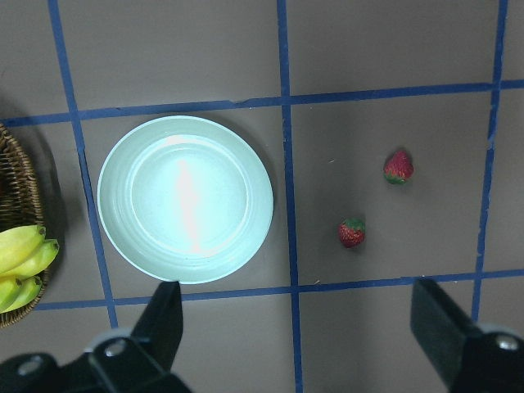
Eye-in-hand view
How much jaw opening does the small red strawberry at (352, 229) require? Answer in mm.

30 mm.

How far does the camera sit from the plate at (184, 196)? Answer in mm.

450 mm.

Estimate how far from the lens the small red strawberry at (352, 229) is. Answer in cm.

44.8 cm.

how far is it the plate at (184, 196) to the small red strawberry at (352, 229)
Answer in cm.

20.0 cm.

